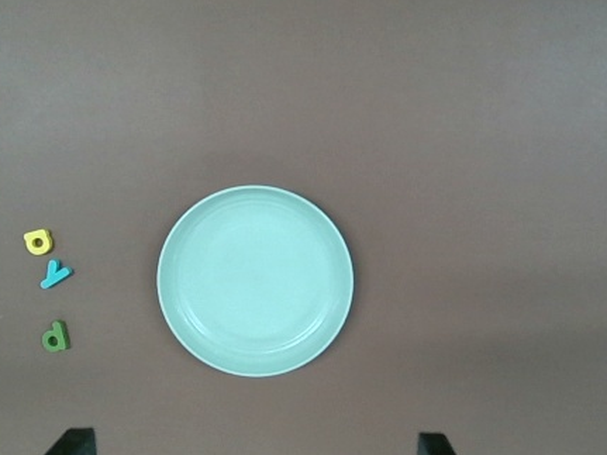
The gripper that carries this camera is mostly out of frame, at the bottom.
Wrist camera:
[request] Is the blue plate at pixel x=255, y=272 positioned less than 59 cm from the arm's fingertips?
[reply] yes
